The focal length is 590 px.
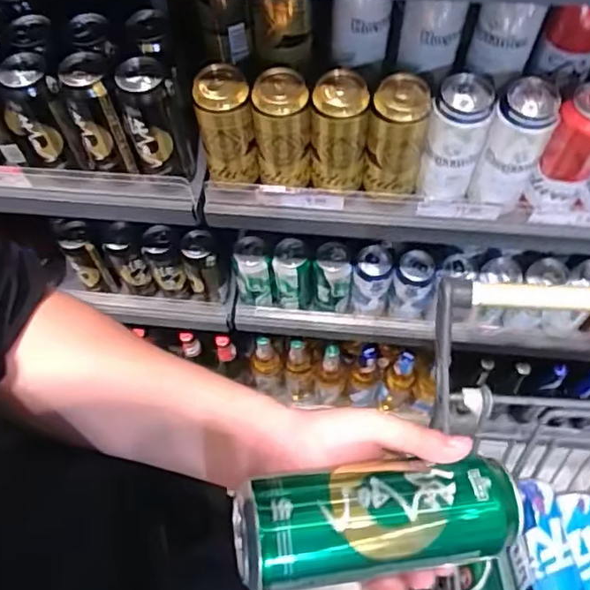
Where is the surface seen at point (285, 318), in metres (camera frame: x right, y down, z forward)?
(-0.017, 0.044, 1.066)

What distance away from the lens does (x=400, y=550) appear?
33.7cm

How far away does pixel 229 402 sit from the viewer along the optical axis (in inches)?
15.24

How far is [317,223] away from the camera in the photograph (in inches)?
30.22

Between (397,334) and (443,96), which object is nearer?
(443,96)

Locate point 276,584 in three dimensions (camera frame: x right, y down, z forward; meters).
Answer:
(-0.010, 0.160, 0.323)

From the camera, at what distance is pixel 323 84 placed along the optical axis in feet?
2.07

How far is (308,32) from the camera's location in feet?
2.11

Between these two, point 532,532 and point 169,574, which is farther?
point 532,532

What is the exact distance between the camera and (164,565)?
1.150 feet

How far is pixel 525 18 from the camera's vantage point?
633 mm

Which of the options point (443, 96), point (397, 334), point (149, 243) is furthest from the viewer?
point (397, 334)

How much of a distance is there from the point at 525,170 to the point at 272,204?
0.31m

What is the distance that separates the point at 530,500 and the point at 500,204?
0.34 metres

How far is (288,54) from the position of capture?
66.5 cm

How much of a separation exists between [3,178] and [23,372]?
0.50m

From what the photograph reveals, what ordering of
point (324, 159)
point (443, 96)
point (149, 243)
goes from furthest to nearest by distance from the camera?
point (149, 243)
point (324, 159)
point (443, 96)

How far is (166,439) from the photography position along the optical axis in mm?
392

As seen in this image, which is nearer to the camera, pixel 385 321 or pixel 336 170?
pixel 336 170

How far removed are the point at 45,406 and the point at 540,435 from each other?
50.28 inches

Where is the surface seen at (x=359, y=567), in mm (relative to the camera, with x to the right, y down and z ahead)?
(36, 152, 326)

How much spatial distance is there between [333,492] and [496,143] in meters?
0.45

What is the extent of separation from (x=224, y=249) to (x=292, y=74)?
1.358ft
